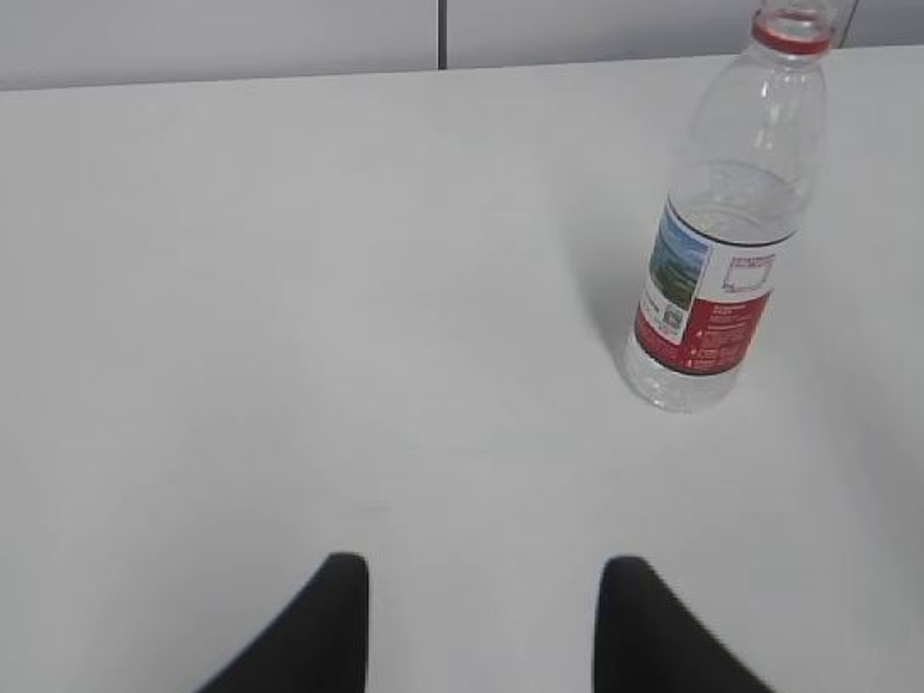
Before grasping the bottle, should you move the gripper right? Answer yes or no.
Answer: Yes.
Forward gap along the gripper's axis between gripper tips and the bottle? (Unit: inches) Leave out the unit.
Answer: 10.3
